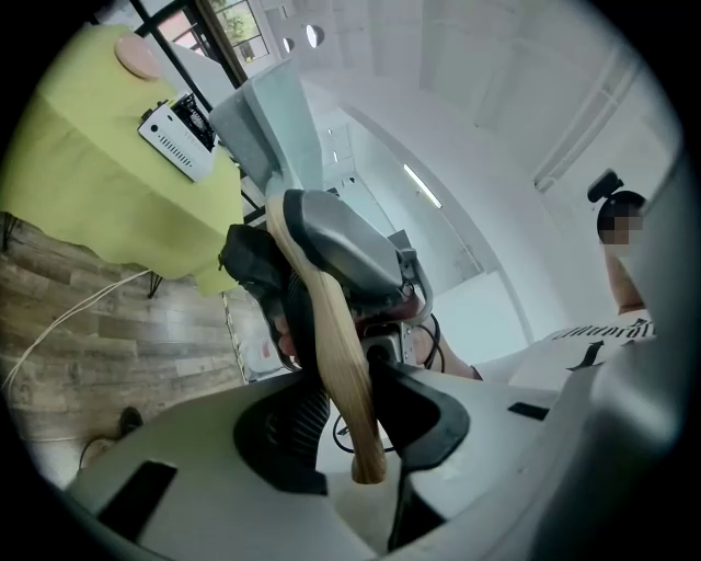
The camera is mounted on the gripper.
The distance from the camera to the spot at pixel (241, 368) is 1.2 meters.
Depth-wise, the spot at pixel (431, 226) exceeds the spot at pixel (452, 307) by 2.3 meters.
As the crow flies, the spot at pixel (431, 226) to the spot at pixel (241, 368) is 4.1 meters.
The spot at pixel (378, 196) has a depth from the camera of 3.8 meters.
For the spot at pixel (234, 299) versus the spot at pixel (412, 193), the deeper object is the spot at pixel (412, 193).
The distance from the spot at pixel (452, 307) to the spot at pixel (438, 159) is 1.5 meters.
